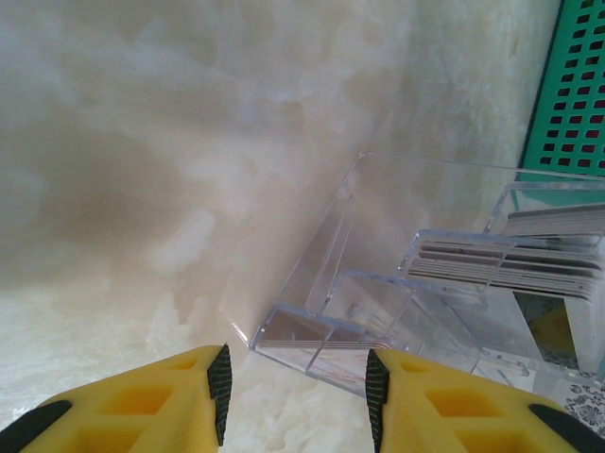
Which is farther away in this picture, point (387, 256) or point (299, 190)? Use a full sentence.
Between point (387, 256) and point (299, 190), the more distant from the lens is point (387, 256).
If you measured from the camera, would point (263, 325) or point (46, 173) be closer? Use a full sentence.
Point (263, 325) and point (46, 173) differ in depth, and the closer of them is point (46, 173).
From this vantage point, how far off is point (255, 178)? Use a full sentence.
The distance from the camera to point (255, 178) is 138mm.
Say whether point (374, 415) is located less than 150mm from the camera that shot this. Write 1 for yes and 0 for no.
1
